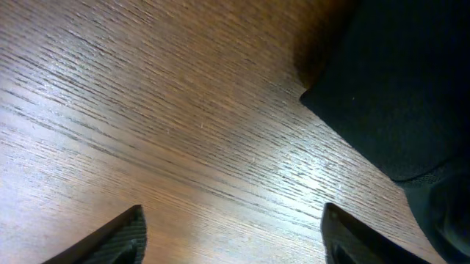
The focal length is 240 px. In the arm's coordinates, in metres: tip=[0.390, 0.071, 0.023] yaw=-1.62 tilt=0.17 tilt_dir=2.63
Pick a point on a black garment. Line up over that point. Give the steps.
Black garment: pixel (389, 96)
Where the gripper would land: (238, 162)
Gap right in the image: about 0.052 m
Gap up in the image: about 0.047 m
Image right, in the arm's axes = (cos(yaw), sin(yaw)) = (cos(-1.62), sin(-1.62)) = (-0.049, -0.999)
Image up, in the arm's axes = (-sin(yaw), cos(yaw)) = (0.999, -0.049)
Move = gap right * image right + gap up * image up = 0.052 * (-0.049, -0.999) + 0.047 * (0.999, -0.049) = (0.044, -0.054) m
Target = tip + move = (0.390, 0.071) + (0.044, -0.054) = (0.434, 0.017) m
Length of the move = sqrt(0.044^2 + (-0.054)^2) = 0.070 m
Lined up already (within 0.02 m)? 0.070 >= 0.02, so no
